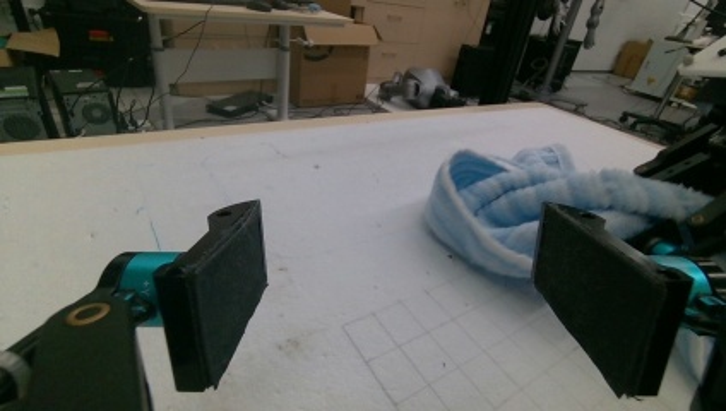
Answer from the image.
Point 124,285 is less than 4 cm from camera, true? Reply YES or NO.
NO

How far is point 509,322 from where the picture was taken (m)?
Point 509,322 sits about 0.210 m away.

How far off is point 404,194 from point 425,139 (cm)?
Around 15.2 cm.

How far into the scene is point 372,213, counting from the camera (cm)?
29.1 cm or so.

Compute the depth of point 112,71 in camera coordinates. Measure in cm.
Its depth is about 208.3 cm.

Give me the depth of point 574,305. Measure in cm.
About 8.5 cm from the camera.

